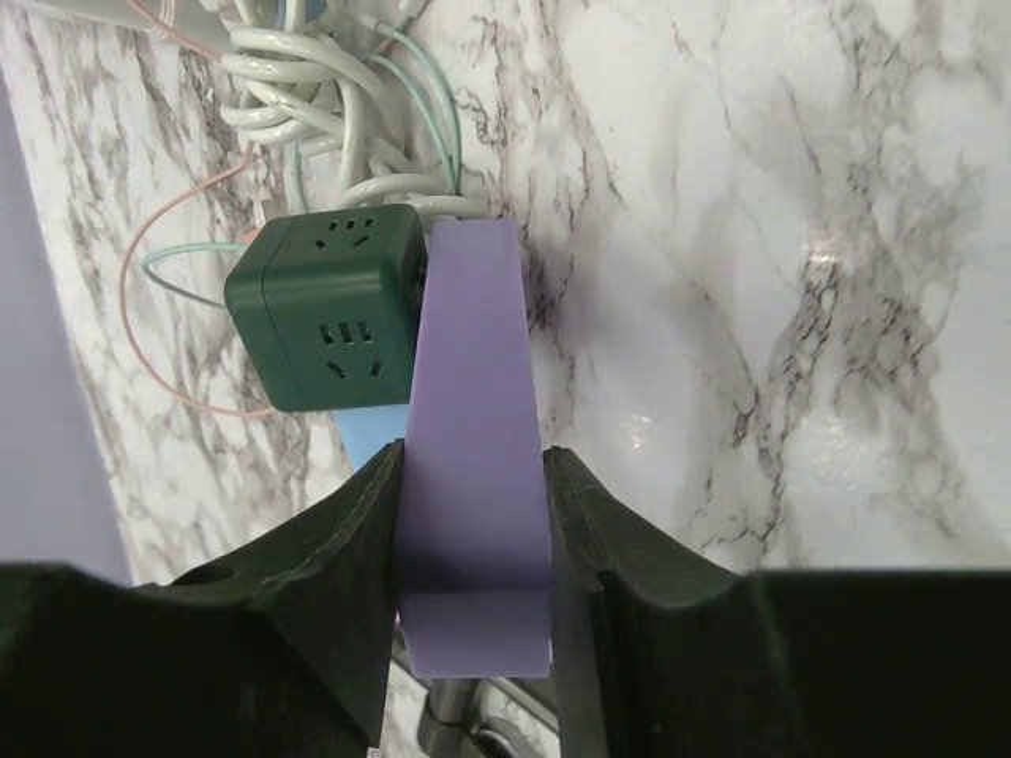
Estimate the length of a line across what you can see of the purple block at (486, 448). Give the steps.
Real size ≈ 3.0 cm
Edges: (404, 450), (540, 447)
Size in the image = √((540 − 404)² + (450 − 447)²) = 136 px
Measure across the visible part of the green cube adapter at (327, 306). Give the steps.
Real size ≈ 6.8 cm
Edges: (321, 213), (335, 407)
Size in the image = √((335 − 321)² + (407 − 213)²) = 195 px
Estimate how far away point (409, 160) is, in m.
0.283
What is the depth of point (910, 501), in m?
0.196
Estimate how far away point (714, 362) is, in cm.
22.3
